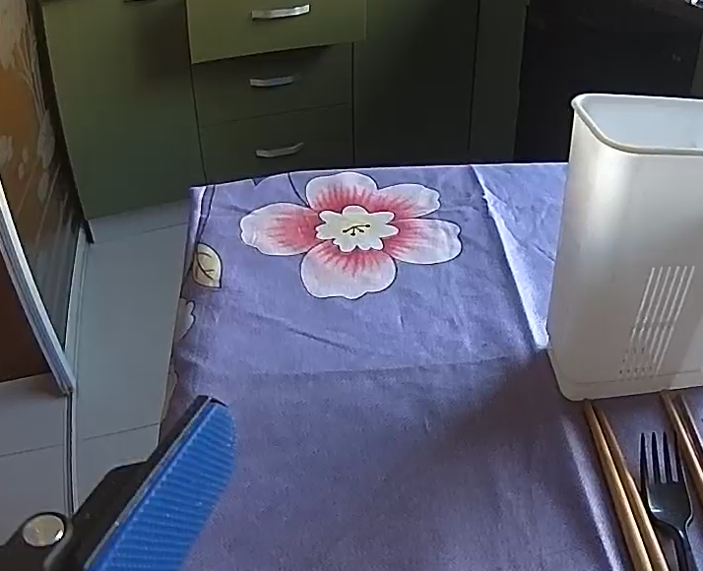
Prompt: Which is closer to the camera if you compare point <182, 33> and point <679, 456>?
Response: Point <679, 456>.

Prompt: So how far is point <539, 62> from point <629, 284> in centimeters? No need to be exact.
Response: About 136 cm.

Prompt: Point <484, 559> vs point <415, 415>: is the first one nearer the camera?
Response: Yes.

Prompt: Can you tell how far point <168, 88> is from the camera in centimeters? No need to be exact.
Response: About 156 cm.

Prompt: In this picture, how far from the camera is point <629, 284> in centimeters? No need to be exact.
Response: About 26 cm.

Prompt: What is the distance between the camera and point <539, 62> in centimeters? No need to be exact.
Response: About 144 cm.

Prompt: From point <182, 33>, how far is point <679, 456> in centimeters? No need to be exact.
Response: About 155 cm.

